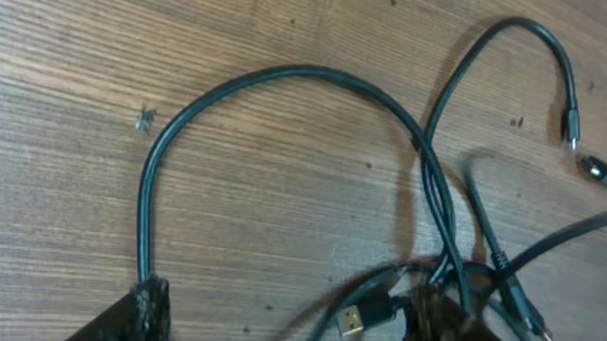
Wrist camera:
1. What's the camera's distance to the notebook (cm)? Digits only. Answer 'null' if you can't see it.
null
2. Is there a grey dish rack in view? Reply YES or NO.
NO.
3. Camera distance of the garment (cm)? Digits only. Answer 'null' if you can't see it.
null
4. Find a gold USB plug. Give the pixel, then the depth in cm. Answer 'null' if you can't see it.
[357, 320], 24.8 centimeters
